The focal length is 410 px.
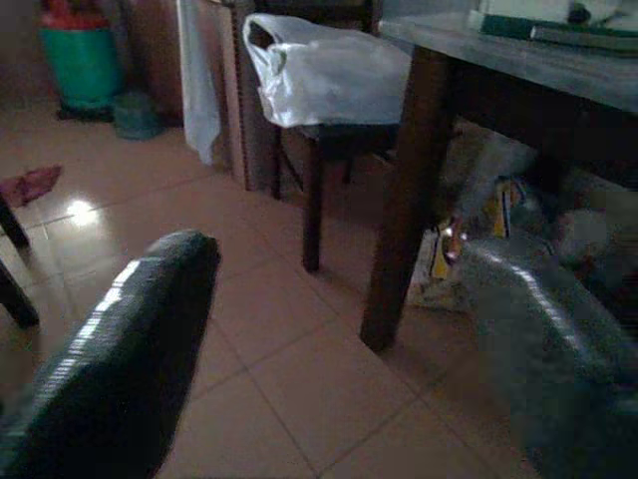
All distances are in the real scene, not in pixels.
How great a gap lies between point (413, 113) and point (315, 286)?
618 mm

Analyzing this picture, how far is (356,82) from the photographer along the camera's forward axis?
2.981 feet

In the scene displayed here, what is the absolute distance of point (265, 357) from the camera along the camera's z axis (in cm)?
93.1

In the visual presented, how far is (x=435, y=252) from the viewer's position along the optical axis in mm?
1081

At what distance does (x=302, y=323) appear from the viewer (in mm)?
1009

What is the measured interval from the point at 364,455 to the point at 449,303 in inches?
17.30

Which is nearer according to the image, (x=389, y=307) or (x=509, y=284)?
(x=509, y=284)

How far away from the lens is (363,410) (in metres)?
0.85

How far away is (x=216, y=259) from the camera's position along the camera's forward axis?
10.3 cm

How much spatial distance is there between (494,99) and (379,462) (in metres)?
0.67

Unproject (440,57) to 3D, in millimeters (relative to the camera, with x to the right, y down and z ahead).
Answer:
(157, -233, 534)

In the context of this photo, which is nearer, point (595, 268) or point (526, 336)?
point (526, 336)

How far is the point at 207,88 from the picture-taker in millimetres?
1358

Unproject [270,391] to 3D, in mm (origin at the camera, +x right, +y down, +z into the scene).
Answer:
(-108, 338, 871)

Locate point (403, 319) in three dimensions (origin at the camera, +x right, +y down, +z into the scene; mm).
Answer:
(210, 217, 1033)

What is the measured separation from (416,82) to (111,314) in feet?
1.93

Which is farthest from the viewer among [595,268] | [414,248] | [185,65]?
[185,65]

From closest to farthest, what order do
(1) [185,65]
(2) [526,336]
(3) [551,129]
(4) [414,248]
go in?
1. (2) [526,336]
2. (3) [551,129]
3. (4) [414,248]
4. (1) [185,65]

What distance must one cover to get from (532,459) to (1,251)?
1.45 meters

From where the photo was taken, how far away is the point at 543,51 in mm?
462

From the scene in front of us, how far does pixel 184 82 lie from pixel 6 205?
63.5cm

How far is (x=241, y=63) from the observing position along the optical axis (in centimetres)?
119.4

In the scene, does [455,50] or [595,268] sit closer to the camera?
[455,50]
